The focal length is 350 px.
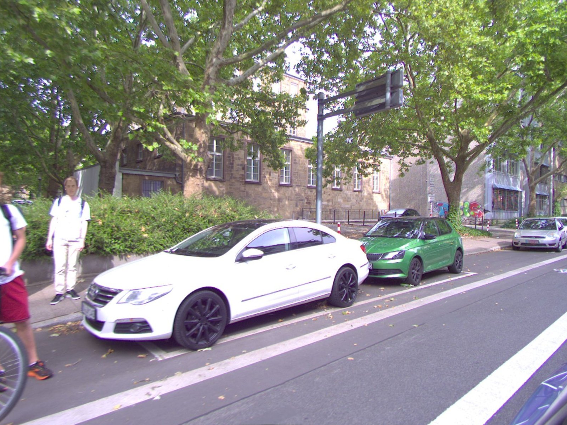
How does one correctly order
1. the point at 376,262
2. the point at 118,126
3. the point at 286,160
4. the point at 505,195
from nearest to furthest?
1. the point at 376,262
2. the point at 118,126
3. the point at 286,160
4. the point at 505,195

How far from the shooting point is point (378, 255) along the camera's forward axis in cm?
749

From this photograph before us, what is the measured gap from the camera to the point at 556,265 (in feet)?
34.4

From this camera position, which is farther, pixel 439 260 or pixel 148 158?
pixel 148 158

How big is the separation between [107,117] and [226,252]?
218 inches

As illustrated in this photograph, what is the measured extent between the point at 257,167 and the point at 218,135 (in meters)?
4.56

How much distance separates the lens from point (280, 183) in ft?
101

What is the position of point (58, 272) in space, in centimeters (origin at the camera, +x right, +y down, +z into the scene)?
(-357, 92, 545)

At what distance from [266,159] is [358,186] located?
1367cm

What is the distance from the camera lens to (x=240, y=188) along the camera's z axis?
28.0 metres

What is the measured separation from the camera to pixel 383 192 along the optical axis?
137 feet

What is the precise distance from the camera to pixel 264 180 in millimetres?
29504

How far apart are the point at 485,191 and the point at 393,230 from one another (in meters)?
30.9

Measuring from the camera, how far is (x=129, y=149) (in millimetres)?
31168

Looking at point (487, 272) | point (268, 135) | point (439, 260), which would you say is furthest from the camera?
point (268, 135)

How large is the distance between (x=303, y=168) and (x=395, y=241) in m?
25.3

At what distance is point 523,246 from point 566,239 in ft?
5.17

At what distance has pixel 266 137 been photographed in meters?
21.2

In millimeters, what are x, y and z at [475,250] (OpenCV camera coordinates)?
(7808, 1502, 14697)

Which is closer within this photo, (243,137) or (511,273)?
(511,273)

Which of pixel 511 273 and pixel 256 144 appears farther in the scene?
pixel 256 144

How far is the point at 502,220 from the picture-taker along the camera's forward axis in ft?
120

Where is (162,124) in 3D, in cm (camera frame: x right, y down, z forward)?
(-305, -213, 872)
